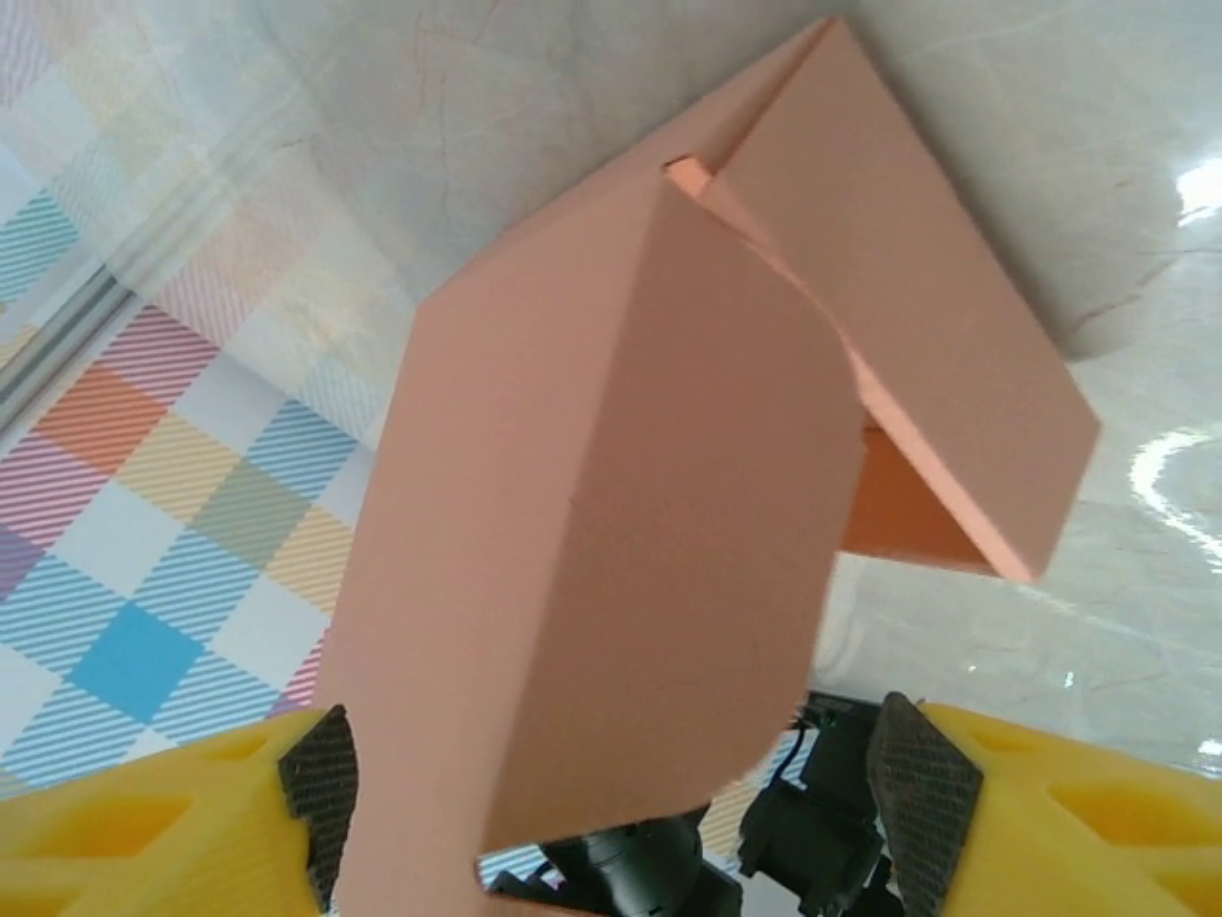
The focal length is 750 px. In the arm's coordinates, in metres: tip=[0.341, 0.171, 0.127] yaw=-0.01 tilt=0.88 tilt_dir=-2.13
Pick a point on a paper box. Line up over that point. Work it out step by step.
Paper box: pixel (631, 516)
Where the gripper would land: (887, 271)
Gap right in the image ≈ -0.015 m
Gap up in the image ≈ -0.007 m
Image right, in the arm's axes = (cos(yaw), sin(yaw)) = (cos(-0.01), sin(-0.01)) = (1.000, -0.010)
Image up, in the arm's axes = (-sin(yaw), cos(yaw)) = (0.010, 1.000)
Move = gap right × image right + gap up × image up = -0.015 × (1.000, -0.010) + (-0.007) × (0.010, 1.000) = (-0.015, -0.007) m
New position = tip + move = (0.341, 0.171) + (-0.015, -0.007) = (0.326, 0.164) m
Distance to move = √((-0.015)² + (-0.007)²) = 0.017 m
Already lined up (within 0.02 m)? 0.017 < 0.02, so yes
